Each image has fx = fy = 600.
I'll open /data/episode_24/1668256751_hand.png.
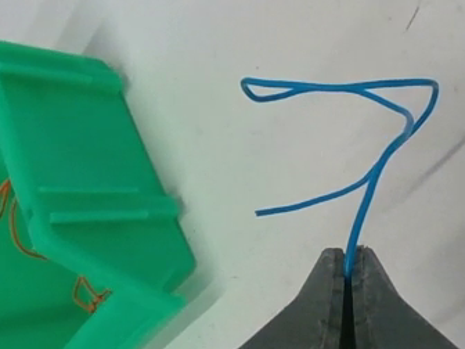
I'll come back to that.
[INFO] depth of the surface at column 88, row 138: 33.2cm
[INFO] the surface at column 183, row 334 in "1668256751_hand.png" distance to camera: 33.3cm
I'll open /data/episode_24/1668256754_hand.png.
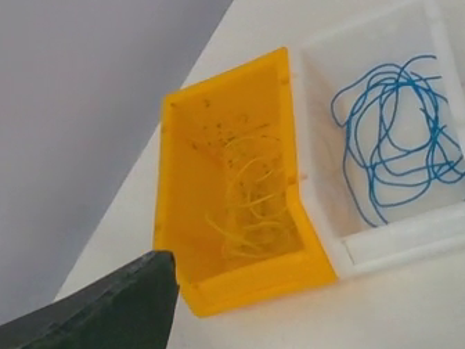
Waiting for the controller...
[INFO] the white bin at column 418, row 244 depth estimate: 38.6cm
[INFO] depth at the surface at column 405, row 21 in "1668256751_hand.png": 23.1cm
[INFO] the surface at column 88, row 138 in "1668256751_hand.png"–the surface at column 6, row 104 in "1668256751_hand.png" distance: 4.1cm
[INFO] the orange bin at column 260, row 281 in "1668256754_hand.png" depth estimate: 43.9cm
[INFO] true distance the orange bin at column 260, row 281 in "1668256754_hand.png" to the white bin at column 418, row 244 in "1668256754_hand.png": 12.0cm
